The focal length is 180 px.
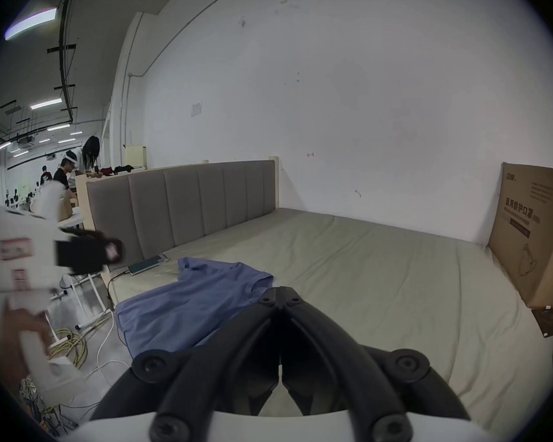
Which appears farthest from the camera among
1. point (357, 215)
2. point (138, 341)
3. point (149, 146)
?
point (149, 146)

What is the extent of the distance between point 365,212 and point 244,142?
1.07 meters

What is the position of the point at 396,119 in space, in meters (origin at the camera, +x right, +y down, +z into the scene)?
(0.661, -0.556, 0.765)

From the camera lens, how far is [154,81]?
85.46 inches

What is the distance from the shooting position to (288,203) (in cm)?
134.4

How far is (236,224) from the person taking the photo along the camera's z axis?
1.04 metres

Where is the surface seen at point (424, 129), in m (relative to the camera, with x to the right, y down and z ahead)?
(0.798, -0.482, 0.687)

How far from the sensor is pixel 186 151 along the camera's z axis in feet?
6.38

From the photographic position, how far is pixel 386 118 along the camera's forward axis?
0.80 m

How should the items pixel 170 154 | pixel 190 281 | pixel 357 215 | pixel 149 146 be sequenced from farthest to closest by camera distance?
pixel 149 146 → pixel 170 154 → pixel 357 215 → pixel 190 281

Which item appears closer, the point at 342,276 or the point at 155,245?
the point at 342,276

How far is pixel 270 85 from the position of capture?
1.13 metres

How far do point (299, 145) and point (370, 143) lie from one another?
1.530 ft

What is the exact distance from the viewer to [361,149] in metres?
0.94

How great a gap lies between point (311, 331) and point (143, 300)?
1.769ft

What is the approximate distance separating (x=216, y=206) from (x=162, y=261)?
390 mm

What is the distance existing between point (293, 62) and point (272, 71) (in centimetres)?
18.4

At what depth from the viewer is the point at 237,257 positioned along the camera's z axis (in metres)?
0.67

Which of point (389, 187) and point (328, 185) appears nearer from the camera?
point (389, 187)

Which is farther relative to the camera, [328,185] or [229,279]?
[328,185]

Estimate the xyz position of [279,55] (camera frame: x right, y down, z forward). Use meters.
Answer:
(0.017, -1.230, 1.001)

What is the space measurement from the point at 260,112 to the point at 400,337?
4.939ft

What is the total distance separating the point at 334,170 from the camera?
1.08m
